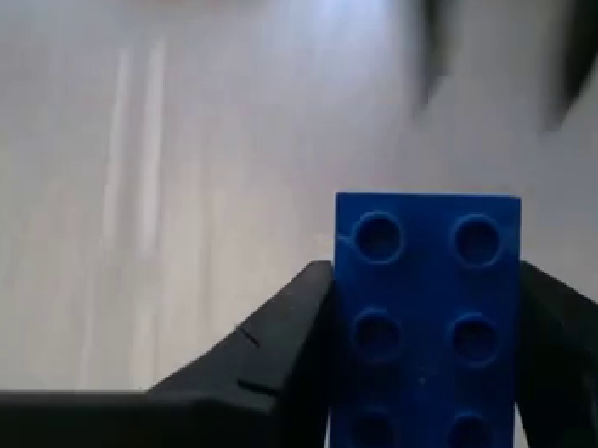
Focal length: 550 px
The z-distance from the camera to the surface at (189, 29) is 0.309 meters.
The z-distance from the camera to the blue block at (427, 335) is 0.091 meters.
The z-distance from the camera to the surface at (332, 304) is 0.092 meters.
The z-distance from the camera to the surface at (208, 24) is 0.310 meters.
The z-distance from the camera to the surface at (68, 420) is 0.038 meters.
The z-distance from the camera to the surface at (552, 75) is 0.280 meters.
